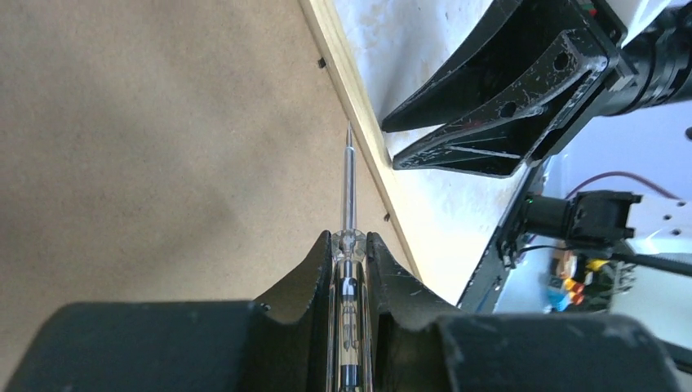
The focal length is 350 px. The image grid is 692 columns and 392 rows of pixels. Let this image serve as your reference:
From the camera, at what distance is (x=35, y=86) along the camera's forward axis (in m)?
0.11

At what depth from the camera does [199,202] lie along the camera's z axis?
5.94 inches

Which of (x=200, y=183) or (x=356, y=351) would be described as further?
(x=200, y=183)

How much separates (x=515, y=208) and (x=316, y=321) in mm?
526

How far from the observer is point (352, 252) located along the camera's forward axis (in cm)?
12.9

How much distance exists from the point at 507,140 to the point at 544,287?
757 mm

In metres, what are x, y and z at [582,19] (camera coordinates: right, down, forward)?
(0.105, -0.081, 0.159)

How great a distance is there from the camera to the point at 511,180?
0.52 m

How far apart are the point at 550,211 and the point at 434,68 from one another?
34.3 cm

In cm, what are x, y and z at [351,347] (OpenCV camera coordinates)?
(0.0, 4.3, 10.0)

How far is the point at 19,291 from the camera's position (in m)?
0.11

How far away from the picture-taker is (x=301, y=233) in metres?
0.20

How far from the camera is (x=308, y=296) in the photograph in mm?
84

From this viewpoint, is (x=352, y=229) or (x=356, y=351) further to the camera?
(x=352, y=229)

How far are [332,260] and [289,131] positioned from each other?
85 mm

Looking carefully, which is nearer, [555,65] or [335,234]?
[335,234]

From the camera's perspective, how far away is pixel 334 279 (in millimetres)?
116
